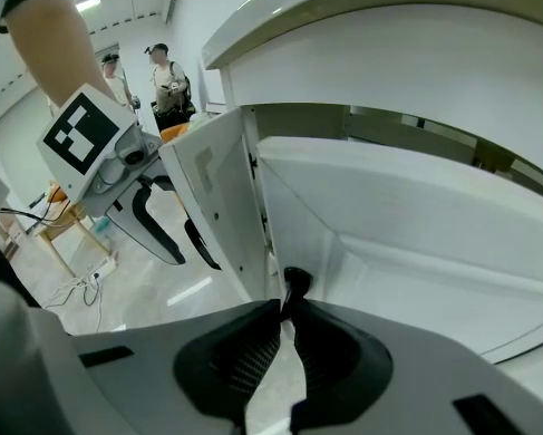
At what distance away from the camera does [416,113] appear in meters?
0.090

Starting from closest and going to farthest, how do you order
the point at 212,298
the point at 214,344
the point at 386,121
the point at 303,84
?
1. the point at 214,344
2. the point at 303,84
3. the point at 386,121
4. the point at 212,298

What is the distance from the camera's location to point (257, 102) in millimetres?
259

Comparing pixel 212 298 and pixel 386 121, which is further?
pixel 212 298

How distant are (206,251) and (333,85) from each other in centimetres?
22.6

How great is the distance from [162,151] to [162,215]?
140.3cm

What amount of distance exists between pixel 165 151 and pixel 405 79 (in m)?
0.188

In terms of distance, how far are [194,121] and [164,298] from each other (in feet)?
3.187

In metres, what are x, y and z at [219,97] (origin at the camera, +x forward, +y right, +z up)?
(1.413, -0.530, 1.161)

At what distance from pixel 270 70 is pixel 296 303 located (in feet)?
0.944

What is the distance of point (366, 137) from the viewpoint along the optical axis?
534 mm

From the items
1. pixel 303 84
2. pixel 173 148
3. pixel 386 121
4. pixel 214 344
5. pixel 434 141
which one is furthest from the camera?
pixel 386 121

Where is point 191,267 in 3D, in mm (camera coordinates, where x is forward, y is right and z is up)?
(841, -429, -262)

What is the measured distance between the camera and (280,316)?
0.333ft

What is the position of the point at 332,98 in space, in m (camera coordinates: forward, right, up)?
(0.147, 0.062, 0.125)

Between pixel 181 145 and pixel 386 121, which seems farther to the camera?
pixel 386 121

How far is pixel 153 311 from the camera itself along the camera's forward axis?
66.7cm

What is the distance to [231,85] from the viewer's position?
305mm

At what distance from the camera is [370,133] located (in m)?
0.512

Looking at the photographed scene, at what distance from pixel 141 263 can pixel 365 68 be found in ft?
4.189

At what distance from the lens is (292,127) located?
1.437ft

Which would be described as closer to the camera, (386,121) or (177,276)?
(386,121)

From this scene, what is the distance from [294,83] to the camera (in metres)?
0.176
